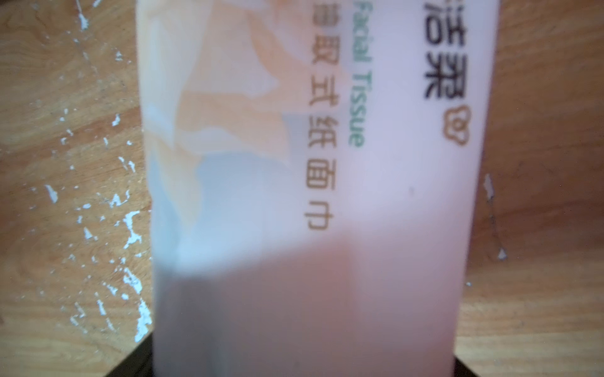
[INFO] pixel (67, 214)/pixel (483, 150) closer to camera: pixel (483, 150)
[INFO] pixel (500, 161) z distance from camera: 10.7 centimetres
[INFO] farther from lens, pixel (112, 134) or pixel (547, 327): pixel (112, 134)
